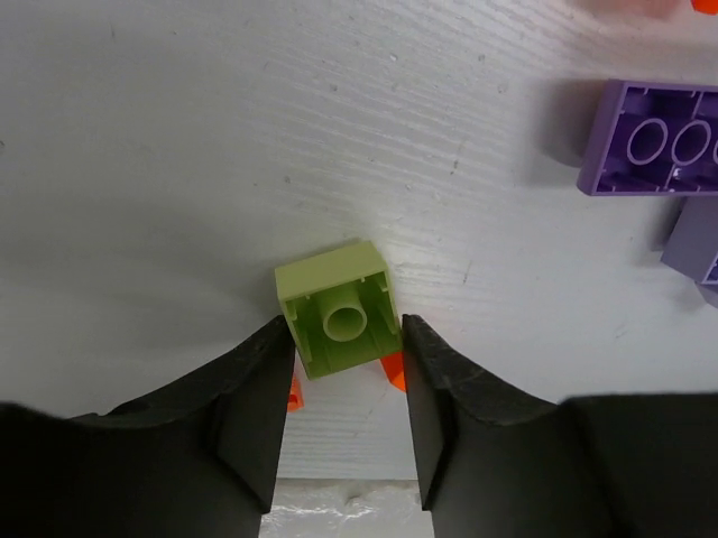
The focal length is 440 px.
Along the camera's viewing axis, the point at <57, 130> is 10.8 cm out.
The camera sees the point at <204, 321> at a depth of 14.2 cm.
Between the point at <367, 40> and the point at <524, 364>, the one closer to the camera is the point at <367, 40>.
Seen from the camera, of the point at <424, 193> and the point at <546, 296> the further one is the point at <546, 296>.
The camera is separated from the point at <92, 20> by 10.0 cm.
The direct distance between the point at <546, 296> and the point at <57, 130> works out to 16.8 cm.
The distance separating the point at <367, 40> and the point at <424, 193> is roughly 4.7 cm.
